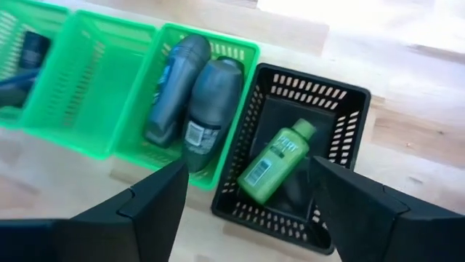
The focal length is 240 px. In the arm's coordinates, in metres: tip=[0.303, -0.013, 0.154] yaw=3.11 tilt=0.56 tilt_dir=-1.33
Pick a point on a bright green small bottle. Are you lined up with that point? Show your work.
Bright green small bottle: pixel (275, 161)
Where the gripper would land: (264, 171)
Offset right in the picture ~ 0.012 m
Offset up in the picture ~ 0.009 m
Picture right, in the arm's axes = (cos(yaw), sin(yaw)) = (cos(3.11), sin(3.11)) = (-1.000, 0.032)
Picture up, in the arm's axes = (-sin(yaw), cos(yaw)) = (-0.032, -1.000)
Move = offset right * picture right + offset up * picture up = 0.012 * (-1.000, 0.032) + 0.009 * (-0.032, -1.000) = (-0.012, -0.009) m
Target = tip + move = (0.303, -0.013) + (-0.012, -0.009) = (0.291, -0.022) m
Distance to move = sqrt((-0.012)**2 + (-0.009)**2) = 0.015 m
Lined up (within 0.02 m)? 0.015 < 0.02, so yes
